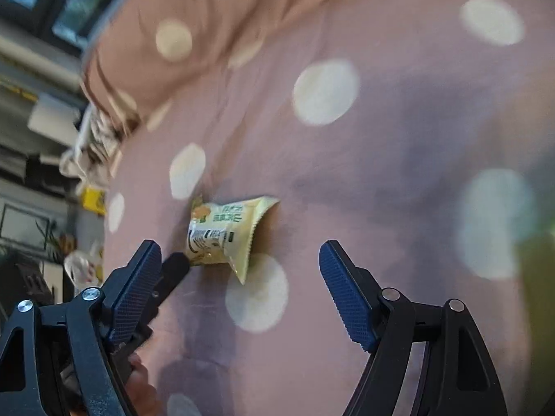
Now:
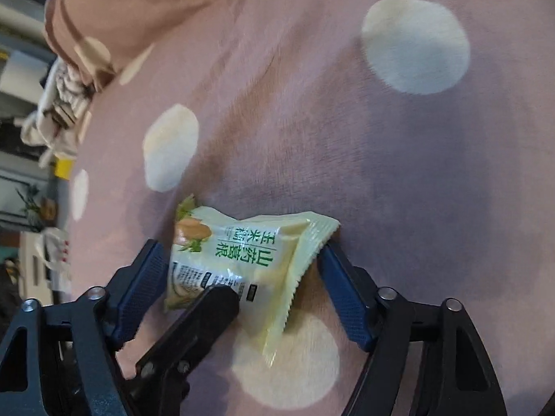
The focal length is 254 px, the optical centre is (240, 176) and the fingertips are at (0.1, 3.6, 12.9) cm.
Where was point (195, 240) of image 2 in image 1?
[202, 217]
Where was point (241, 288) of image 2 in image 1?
[225, 234]
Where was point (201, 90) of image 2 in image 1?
[206, 135]
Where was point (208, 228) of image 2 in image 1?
[210, 209]
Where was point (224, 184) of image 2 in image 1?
[220, 189]
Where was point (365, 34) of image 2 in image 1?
[295, 93]
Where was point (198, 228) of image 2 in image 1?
[204, 210]
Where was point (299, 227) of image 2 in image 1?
[255, 202]
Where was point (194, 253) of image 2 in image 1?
[202, 223]
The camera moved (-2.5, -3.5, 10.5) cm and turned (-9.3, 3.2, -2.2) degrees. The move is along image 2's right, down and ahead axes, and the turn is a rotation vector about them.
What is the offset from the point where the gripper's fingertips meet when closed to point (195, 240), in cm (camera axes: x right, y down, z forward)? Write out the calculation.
Match in image 1: (202, 217)
Lens distortion: small
Corrected for the turn = (202, 217) rotated by (9.3, -3.2, 2.2) degrees = (187, 174)
Disparity in y = 174 − 240 = -66 px
Pixels from centre = 174 − 176 = -2 px
Depth = (focal length × move down − pixels from centre × move ahead) / disparity = (254 × (-3.5) − (-2) × 10.5) / (-66) = (-889 − (-21)) / (-66) = -868 / (-66) = 13.2 cm
Right of the camera ≈ -2.4 cm
Down from the camera ≈ 3.5 cm
From the fingertips = (right, down, depth) − fingertips = (-2.4, 3.5, 13.2) − (0.1, 3.6, 12.9) = (-2.5, -0.1, 0.3) cm
Between the fingers? maybe
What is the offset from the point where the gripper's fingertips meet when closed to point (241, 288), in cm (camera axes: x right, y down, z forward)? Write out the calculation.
Match in image 1: (225, 234)
Lens distortion: small
Corrected for the turn = (225, 234) rotated by (9.3, -3.2, 2.2) degrees = (210, 191)
Disparity in y = 191 − 288 = -97 px
Pixels from centre = 191 − 176 = 15 px
Depth = (focal length × move down − pixels from centre × move ahead) / disparity = (254 × (-3.5) − 15 × 10.5) / (-97) = (-889 − 157.5) / (-97) = -1046.5 / (-97) = 10.8 cm
Right of the camera ≈ 0.0 cm
Down from the camera ≈ 5.2 cm
From the fingertips = (right, down, depth) − fingertips = (0.0, 5.2, 10.8) − (0.1, 3.6, 12.9) = (-0.1, 1.6, -2.1) cm
Between the fingers? yes
